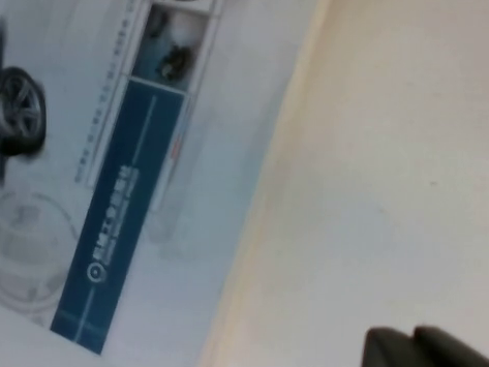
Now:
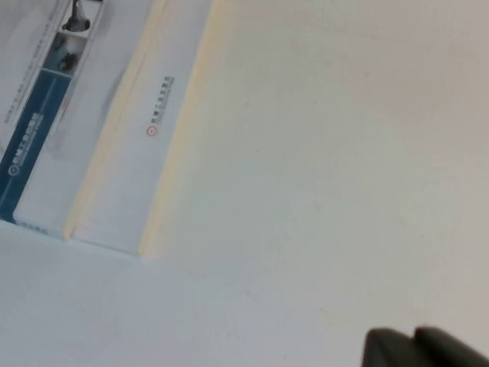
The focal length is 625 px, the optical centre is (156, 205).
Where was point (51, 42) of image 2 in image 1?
[143, 25]
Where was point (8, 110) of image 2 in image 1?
[79, 158]
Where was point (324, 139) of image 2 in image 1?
out of view
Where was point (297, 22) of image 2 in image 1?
out of view
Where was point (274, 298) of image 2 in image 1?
out of view
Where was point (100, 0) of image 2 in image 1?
out of view
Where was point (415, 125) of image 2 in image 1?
out of view
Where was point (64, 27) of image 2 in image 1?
out of view
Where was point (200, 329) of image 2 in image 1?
out of view
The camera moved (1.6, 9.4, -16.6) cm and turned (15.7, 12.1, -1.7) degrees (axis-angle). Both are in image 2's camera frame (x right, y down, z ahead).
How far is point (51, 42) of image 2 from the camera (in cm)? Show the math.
Match in image 1: (143, 25)
Lens distortion: small
With the camera's turn undone = (143, 25) rotated by (-15.7, -12.1, 1.7) degrees = (14, 197)
Shift in y = 197 − 42 = 155 px
Pixels from centre = 197 − 205 = -8 px
Depth = (focal length × move down − pixels from centre × move ahead) ÷ shift = (625 × 9.4 − (-8) × (-16.6)) ÷ 155 = (5875 − 132.8) ÷ 155 = 5742.2 ÷ 155 = 37.0 cm
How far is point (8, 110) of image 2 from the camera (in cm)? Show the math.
Match in image 1: (79, 158)
Lens distortion: small
With the camera's turn undone = (79, 158) rotated by (-15.7, -12.1, 1.7) degrees = (-65, 329)
Shift in y = 329 − 110 = 219 px
Pixels from centre = 329 − 205 = 124 px
Depth = (focal length × move down − pixels from centre × move ahead) ÷ shift = (625 × 9.4 − 124 × (-16.6)) ÷ 219 = (5875 − (-2058.4)) ÷ 219 = 7933.4 ÷ 219 = 36.2 cm
